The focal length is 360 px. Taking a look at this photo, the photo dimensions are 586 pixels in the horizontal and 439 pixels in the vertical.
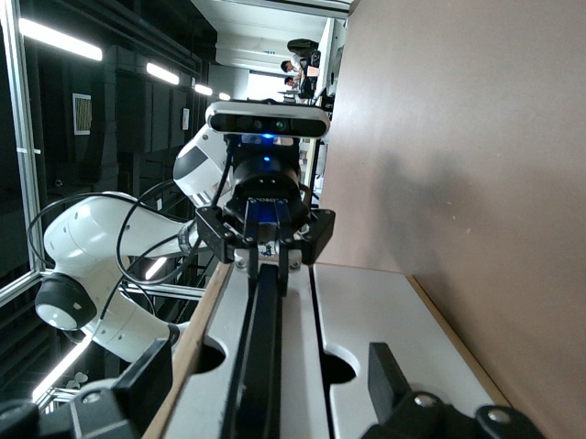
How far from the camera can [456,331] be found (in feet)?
0.935

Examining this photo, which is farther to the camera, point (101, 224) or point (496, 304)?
point (101, 224)

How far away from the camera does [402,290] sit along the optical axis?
0.326m

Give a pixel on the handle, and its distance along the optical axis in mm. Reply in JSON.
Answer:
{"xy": [260, 348], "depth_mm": 173}

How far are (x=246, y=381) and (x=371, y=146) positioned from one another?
568mm

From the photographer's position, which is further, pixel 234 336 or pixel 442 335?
pixel 442 335

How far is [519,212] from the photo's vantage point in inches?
8.89

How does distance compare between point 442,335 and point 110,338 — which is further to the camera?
point 110,338

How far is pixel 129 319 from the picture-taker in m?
0.719

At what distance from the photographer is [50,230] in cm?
57.1

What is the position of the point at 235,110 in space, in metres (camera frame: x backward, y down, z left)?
(-0.338, -0.104, 0.055)

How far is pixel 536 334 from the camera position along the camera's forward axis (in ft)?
0.649

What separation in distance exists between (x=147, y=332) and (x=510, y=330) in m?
0.715

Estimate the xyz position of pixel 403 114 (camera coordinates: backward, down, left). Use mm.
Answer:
(-490, -146, -153)

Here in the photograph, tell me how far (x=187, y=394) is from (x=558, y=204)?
0.737 feet

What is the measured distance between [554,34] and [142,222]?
0.531m

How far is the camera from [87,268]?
1.922ft

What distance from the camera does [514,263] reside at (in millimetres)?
225
